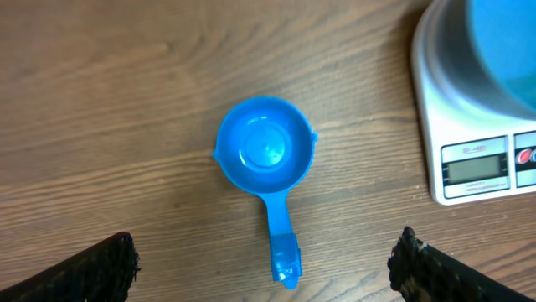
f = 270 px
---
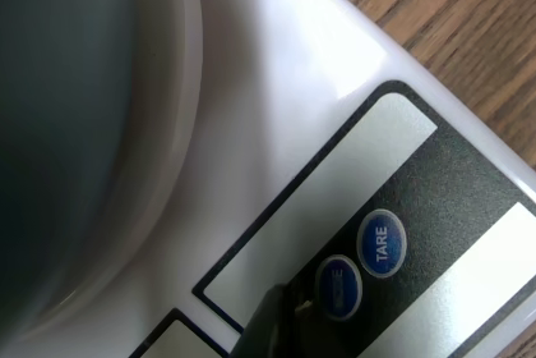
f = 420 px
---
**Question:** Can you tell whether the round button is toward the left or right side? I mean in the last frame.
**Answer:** Right.

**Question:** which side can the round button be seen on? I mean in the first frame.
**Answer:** Right.

